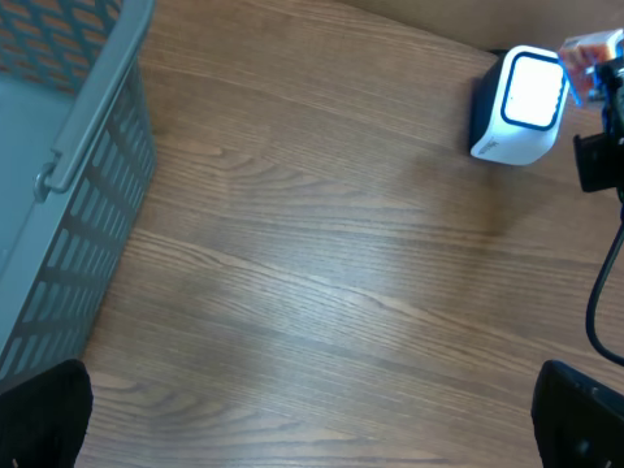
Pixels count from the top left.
what is distance of the spot at (x=18, y=246) to the camera
No need to be exact.
0.23 metres
Which is nearest the camera out of the spot at (x=182, y=111) and the spot at (x=108, y=30)?
The spot at (x=108, y=30)
0.26 metres — is the spot at (x=497, y=310) closer than that to the camera?
No
What's the depth to the spot at (x=141, y=303)? No need to be exact.
0.47 metres
